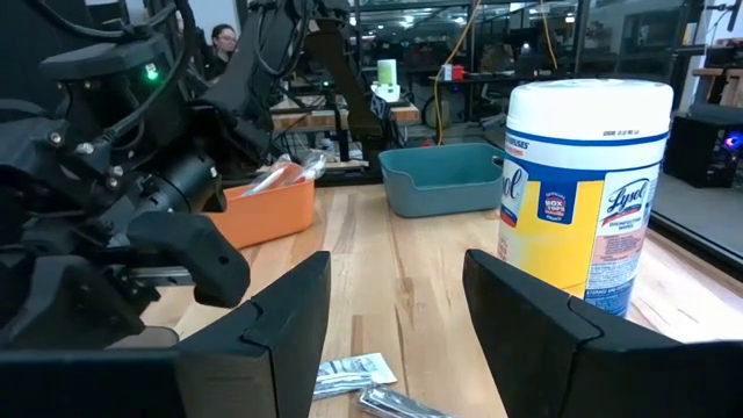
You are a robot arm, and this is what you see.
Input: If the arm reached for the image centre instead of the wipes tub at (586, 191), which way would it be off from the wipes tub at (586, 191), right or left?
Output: left
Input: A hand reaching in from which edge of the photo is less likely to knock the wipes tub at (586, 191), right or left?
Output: left
